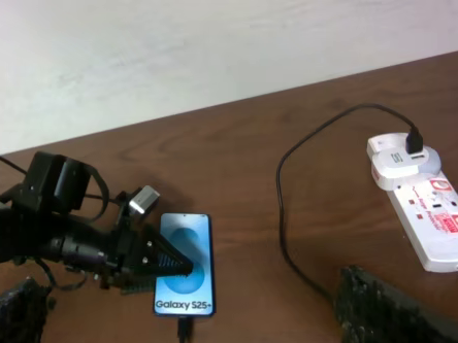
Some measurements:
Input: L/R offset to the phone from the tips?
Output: right by 0.004 m
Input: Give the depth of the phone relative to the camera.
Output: 0.418 m
